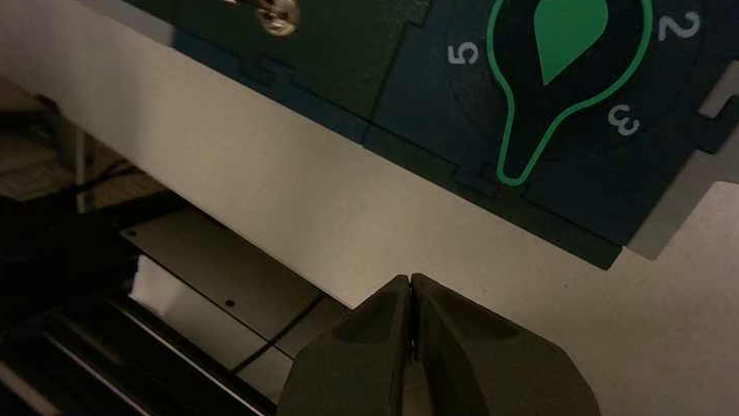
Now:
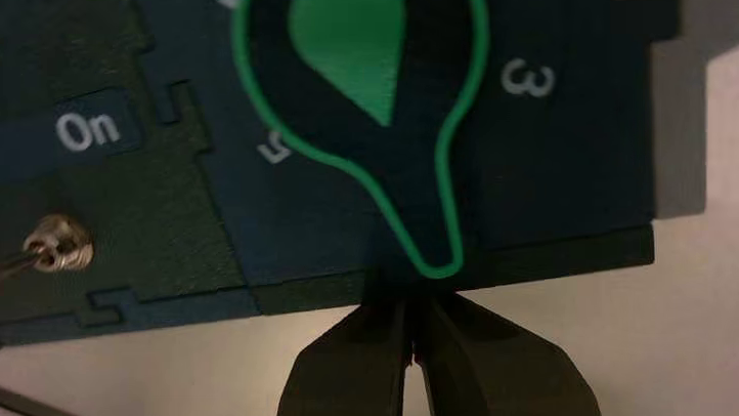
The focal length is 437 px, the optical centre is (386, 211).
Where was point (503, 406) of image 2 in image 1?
on the gripper
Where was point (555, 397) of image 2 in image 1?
on the gripper
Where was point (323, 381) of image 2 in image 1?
on the gripper
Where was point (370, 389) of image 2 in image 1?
on the gripper
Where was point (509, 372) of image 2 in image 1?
on the gripper
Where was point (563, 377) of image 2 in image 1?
on the gripper
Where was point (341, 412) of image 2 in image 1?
on the gripper
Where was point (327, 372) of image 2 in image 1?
on the gripper
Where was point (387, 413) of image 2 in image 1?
on the gripper
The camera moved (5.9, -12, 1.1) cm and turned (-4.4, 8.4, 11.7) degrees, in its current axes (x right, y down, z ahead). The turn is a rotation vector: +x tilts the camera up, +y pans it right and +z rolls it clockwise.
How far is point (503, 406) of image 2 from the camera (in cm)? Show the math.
Match in image 1: it moves with the camera, so can't triangulate
Depth by eye ≈ 7.0 cm
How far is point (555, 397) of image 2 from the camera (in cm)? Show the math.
Match in image 1: it moves with the camera, so can't triangulate
Depth by eye ≈ 7.1 cm
